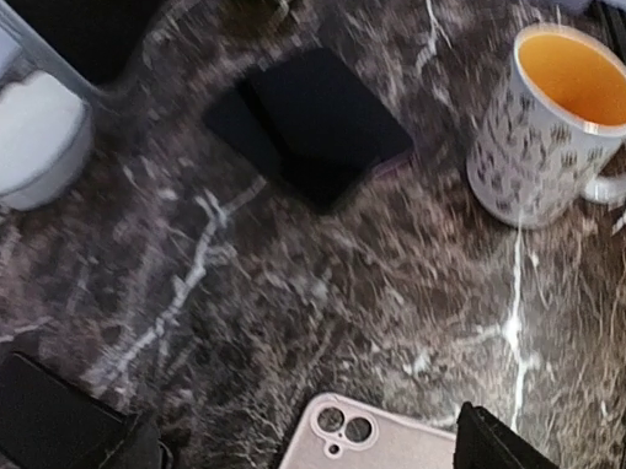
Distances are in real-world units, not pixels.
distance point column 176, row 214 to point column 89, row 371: 13.1 cm
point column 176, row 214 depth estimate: 30.1 cm
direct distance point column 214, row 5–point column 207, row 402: 40.3 cm
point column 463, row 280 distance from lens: 27.4 cm
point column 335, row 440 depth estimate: 23.1 cm
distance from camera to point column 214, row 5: 41.7 cm
